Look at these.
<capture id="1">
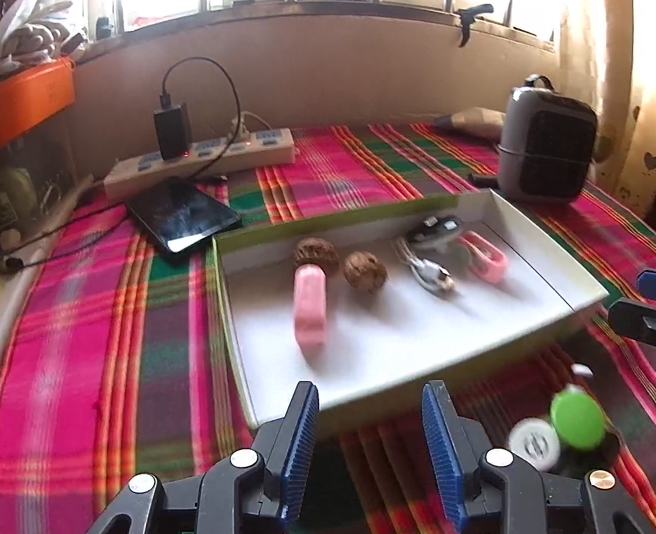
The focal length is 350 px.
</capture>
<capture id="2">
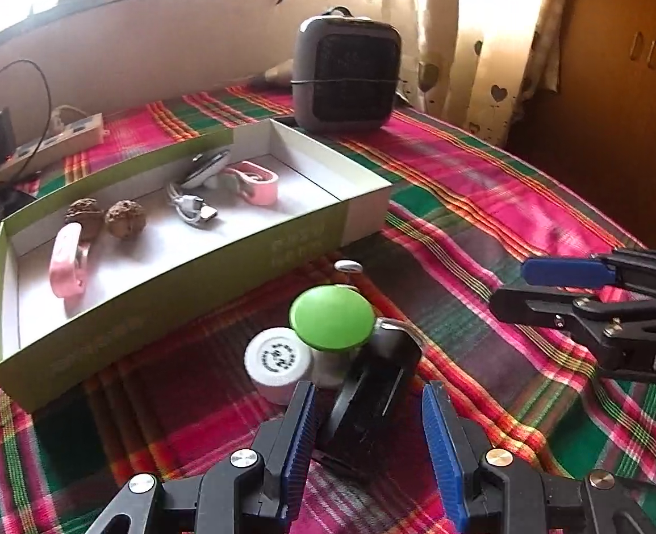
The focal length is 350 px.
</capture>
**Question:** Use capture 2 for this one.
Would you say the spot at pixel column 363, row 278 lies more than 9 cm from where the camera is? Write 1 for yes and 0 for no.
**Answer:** 1

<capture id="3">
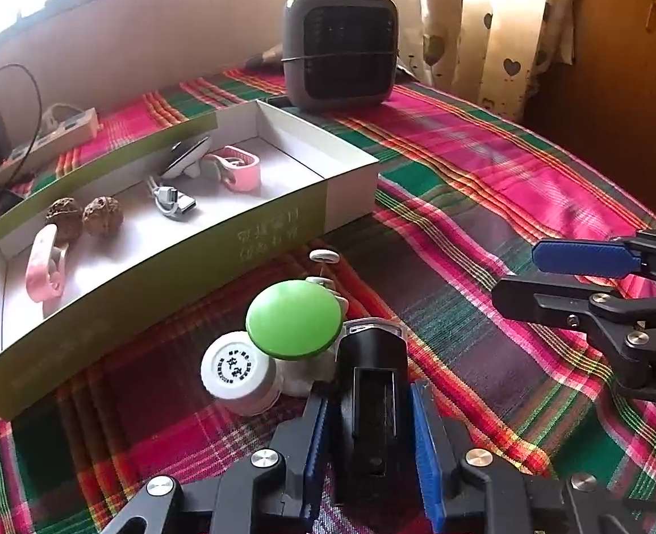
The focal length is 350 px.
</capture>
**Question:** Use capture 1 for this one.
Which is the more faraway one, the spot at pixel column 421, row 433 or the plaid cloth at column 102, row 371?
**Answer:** That would be the plaid cloth at column 102, row 371.

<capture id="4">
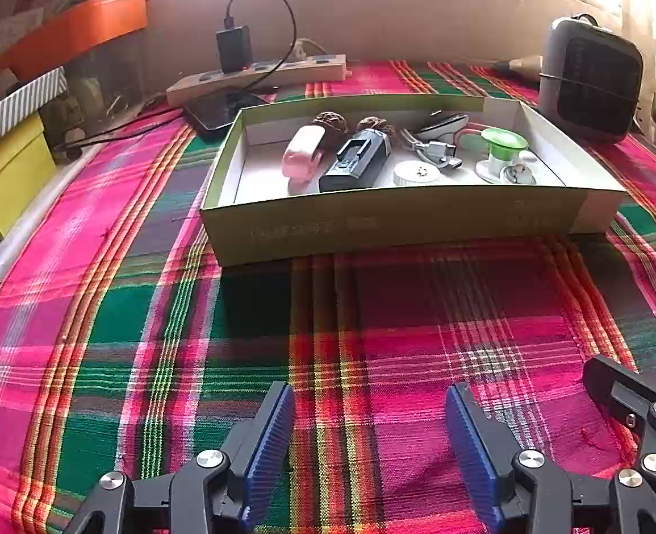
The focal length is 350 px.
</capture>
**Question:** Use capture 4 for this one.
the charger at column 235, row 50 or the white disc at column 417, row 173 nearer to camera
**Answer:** The white disc.

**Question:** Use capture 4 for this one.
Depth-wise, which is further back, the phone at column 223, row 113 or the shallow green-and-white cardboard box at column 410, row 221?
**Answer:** The phone is deeper.

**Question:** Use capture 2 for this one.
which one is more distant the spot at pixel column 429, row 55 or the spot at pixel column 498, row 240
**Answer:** The spot at pixel column 429, row 55, by depth.

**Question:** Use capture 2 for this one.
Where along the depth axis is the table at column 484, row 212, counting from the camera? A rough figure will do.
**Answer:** The table at column 484, row 212 sits about 27 cm away.

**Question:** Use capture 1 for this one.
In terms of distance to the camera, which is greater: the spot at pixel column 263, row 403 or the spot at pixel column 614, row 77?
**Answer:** That's the spot at pixel column 614, row 77.

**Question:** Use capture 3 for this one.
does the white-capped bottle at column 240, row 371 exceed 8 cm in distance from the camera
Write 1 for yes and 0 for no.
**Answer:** 1

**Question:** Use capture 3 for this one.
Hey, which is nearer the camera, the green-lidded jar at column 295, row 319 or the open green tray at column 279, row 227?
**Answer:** Closer: the green-lidded jar

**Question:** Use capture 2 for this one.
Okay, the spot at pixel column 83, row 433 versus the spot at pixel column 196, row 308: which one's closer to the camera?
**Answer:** I'd say the spot at pixel column 83, row 433.

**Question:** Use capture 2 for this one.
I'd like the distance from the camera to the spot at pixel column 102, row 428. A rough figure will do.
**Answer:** Its depth is about 12 cm.

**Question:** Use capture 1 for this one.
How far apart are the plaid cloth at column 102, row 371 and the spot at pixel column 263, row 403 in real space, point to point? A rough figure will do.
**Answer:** Roughly 12 cm.

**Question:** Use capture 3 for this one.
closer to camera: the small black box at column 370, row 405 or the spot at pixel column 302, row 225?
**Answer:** Looks like the small black box at column 370, row 405.

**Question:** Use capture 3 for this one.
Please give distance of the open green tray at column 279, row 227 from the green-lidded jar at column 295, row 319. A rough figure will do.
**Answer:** 6 cm or so.

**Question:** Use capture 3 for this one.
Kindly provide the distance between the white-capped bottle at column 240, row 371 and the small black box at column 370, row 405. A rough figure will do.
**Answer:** It's about 5 cm.

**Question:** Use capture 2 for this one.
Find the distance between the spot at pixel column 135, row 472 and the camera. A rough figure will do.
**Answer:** It's about 11 cm away.

